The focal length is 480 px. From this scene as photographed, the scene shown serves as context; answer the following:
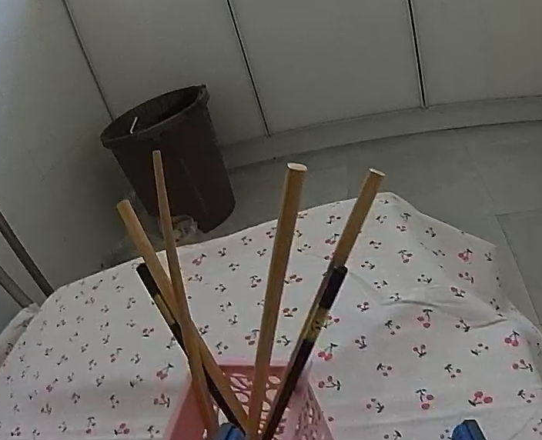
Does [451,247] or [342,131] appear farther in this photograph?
[342,131]

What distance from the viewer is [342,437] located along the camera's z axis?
1.012 ft

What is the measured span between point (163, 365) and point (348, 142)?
3.082ft

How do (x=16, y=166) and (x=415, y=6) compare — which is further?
(x=415, y=6)

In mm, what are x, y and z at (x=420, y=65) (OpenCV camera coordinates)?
(344, -390, 1075)

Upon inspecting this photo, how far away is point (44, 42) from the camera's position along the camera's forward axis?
977mm

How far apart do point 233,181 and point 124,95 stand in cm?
38.4

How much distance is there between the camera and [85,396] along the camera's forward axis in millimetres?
418

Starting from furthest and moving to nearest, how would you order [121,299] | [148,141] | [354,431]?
1. [148,141]
2. [121,299]
3. [354,431]

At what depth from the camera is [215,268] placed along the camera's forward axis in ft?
1.684

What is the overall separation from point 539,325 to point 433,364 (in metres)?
0.395

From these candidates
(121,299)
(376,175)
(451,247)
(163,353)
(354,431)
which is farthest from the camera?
(121,299)

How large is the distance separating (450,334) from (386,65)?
88.2 cm

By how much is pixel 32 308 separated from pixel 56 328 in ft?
0.443

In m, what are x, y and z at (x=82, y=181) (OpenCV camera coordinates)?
(-0.446, -0.105, 1.067)

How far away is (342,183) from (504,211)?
386mm

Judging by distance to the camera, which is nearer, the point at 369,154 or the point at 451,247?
the point at 451,247

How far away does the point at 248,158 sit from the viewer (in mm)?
1287

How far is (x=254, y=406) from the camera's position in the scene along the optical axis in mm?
237

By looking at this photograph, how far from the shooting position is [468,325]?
0.358 metres

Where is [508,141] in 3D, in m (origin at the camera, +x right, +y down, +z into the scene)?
(0.579, -0.220, 1.078)

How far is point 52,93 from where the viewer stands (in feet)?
3.275

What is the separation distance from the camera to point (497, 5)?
0.949m
